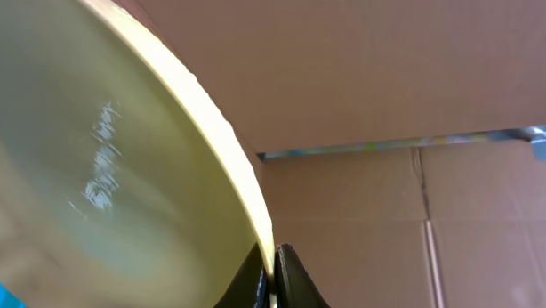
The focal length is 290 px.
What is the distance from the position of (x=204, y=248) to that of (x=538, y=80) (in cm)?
63.4

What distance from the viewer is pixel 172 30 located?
52.9 centimetres

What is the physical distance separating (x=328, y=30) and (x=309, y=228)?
47.7cm

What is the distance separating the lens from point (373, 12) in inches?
17.25

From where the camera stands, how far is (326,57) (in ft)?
1.731

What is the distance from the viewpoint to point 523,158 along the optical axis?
2.030ft

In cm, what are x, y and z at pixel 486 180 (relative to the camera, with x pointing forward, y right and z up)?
(62.9, 46.9, -5.8)

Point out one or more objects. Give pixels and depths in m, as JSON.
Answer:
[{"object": "held plate", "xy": [95, 172], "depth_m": 0.123}]

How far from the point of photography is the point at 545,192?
0.577 metres

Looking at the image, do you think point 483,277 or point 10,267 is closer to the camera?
point 10,267

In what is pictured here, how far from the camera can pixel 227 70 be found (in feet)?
1.942

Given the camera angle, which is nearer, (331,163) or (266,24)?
(266,24)

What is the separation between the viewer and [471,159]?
0.660 meters

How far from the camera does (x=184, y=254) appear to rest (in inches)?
5.18

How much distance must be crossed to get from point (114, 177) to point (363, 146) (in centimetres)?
72.1

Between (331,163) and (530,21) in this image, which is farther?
(331,163)

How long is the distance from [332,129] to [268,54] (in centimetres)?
25.5

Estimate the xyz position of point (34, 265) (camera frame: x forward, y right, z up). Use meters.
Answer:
(0.154, -0.129, -0.061)
